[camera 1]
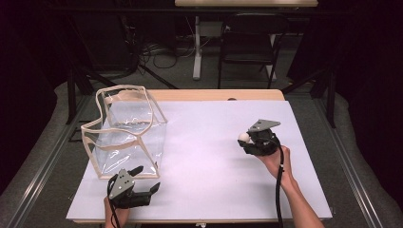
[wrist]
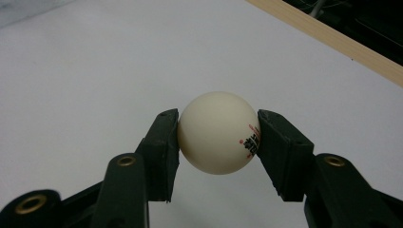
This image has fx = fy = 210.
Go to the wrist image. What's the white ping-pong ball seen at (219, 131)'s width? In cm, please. 3.5 centimetres.
